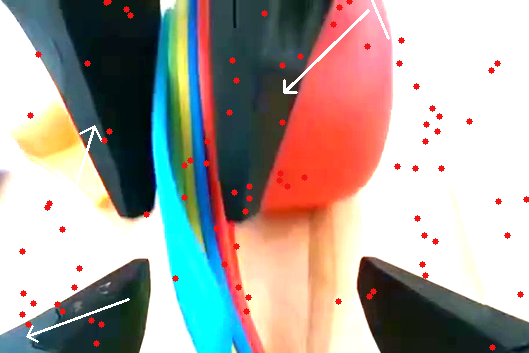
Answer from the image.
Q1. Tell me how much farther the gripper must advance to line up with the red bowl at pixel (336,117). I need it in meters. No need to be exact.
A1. 0.01 m.

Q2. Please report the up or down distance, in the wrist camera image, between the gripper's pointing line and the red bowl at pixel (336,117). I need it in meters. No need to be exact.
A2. Up by 0.04 m.

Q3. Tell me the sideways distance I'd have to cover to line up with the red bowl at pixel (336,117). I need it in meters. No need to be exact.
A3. Right by 0.02 m.

